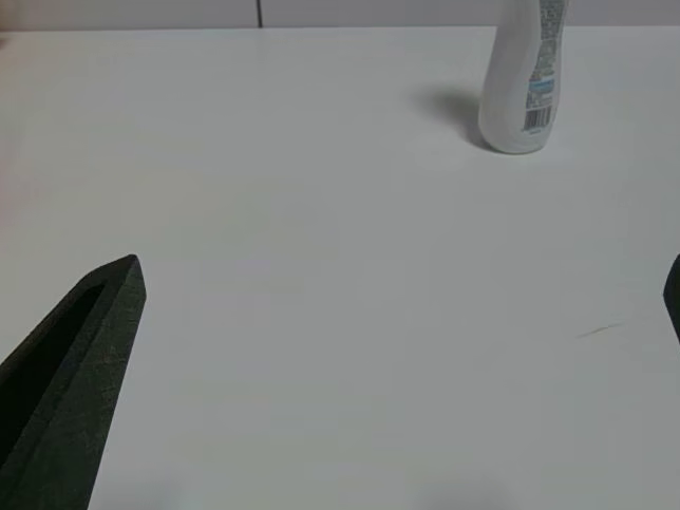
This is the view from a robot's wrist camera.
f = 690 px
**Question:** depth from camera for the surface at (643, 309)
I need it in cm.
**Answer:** That's 31.1 cm.

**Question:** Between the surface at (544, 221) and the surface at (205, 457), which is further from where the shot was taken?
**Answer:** The surface at (544, 221).

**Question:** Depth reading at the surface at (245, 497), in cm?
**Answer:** I'd estimate 23.4 cm.

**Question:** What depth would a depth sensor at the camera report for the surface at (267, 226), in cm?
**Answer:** About 37.1 cm from the camera.

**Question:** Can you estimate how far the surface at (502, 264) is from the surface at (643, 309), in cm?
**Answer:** About 6.9 cm apart.

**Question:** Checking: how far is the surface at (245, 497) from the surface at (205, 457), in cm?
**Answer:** roughly 2.5 cm

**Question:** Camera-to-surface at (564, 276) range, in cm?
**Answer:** Around 33.2 cm.

